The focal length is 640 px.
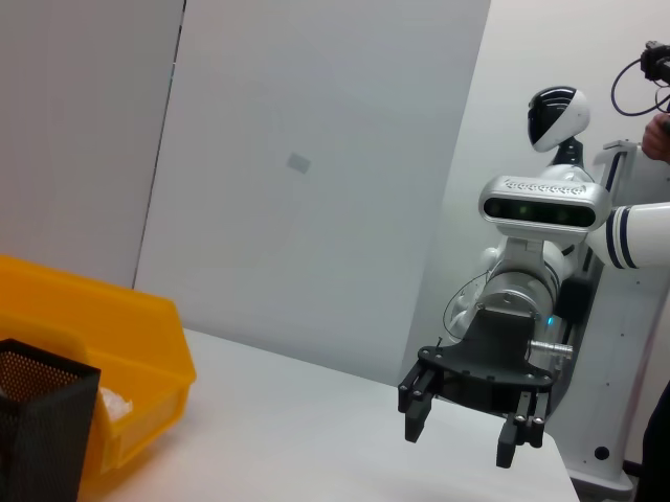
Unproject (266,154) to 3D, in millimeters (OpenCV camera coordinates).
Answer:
(-85, -137, 877)

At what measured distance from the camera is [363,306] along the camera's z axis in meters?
0.885

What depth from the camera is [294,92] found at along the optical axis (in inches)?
33.96

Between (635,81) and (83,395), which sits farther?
(635,81)

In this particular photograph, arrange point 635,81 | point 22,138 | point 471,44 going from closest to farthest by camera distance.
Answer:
1. point 22,138
2. point 471,44
3. point 635,81

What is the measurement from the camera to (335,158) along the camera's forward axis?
86.7 cm

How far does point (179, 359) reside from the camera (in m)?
0.557

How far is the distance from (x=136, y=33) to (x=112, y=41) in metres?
0.052

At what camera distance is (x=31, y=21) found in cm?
58.4

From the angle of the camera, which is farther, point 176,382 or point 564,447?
point 564,447

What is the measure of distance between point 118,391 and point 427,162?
494mm

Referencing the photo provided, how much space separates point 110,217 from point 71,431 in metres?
0.466

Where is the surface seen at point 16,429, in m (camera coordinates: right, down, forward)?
(-0.164, 0.093, 0.339)

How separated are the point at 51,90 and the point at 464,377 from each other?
47.9 centimetres

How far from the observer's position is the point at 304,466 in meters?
0.569

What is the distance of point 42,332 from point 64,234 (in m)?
0.315

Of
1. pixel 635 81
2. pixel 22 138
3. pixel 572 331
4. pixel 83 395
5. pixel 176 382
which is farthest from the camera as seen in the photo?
pixel 635 81

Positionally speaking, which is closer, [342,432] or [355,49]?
[342,432]

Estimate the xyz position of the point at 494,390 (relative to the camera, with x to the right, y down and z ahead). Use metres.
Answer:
(0.120, 0.099, 0.461)

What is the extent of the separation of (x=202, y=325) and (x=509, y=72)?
1771 millimetres

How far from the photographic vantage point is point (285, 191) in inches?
34.65

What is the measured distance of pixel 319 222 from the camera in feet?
2.884

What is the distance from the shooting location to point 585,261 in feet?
6.499
